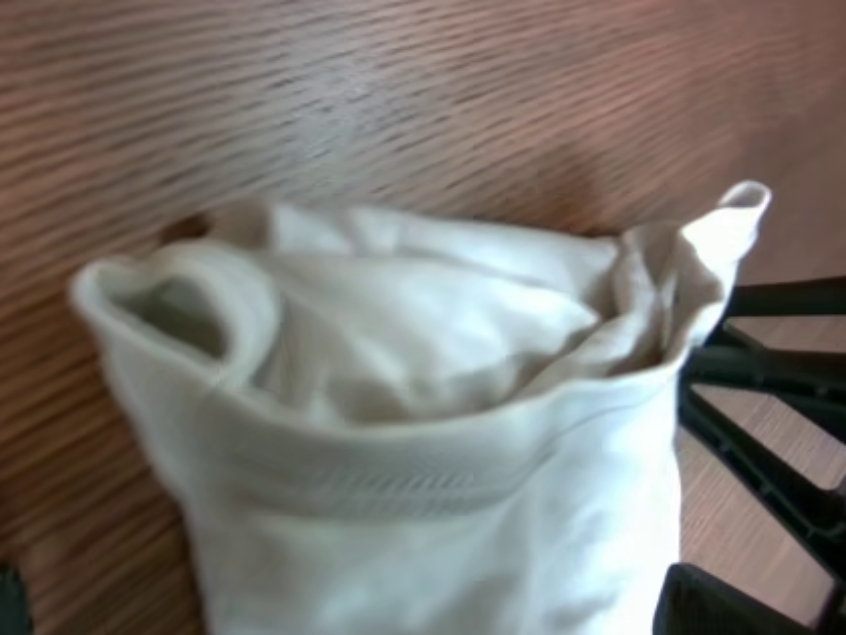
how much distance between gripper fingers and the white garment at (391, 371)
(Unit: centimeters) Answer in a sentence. Measured from the fingertips, the white garment at (391, 371) is 4.7 cm away.
